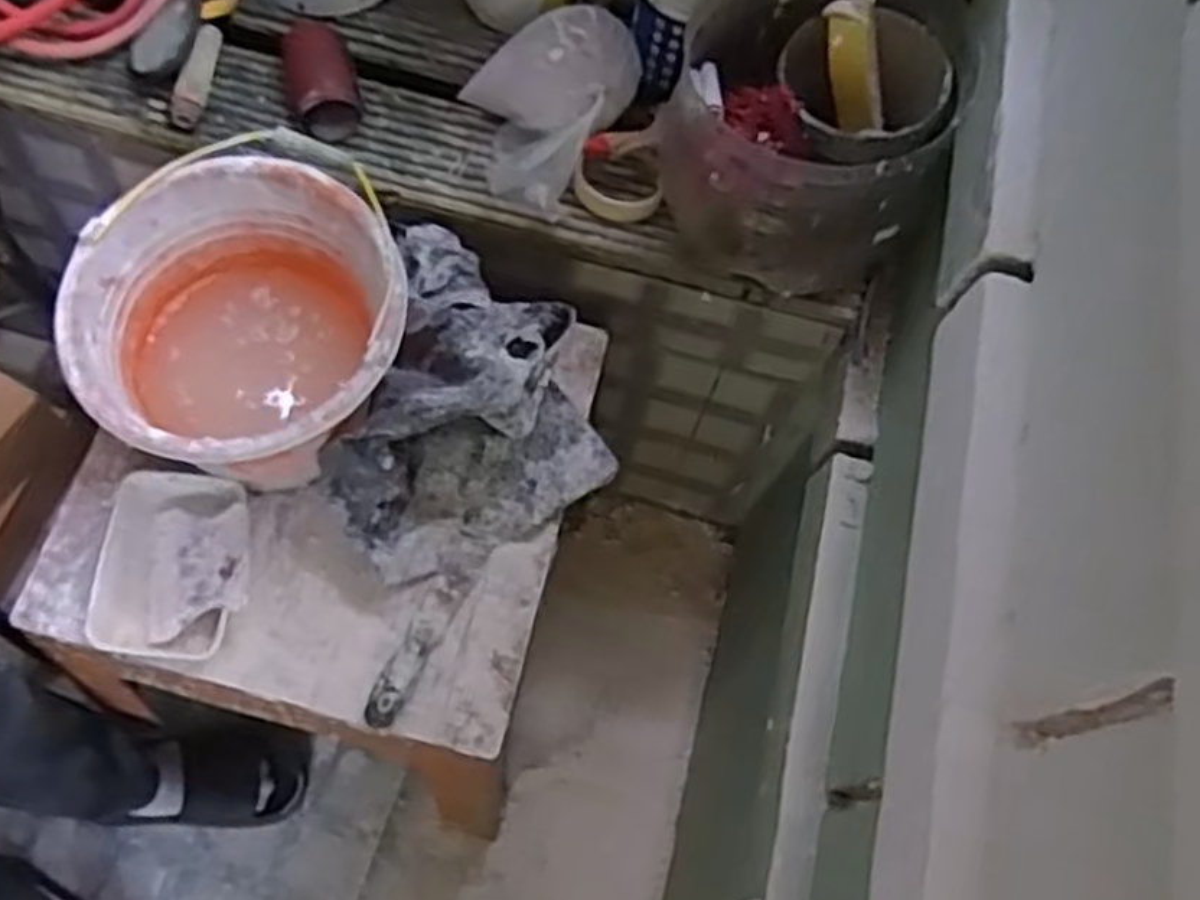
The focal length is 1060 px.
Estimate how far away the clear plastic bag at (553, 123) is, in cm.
101.6
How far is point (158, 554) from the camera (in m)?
0.908
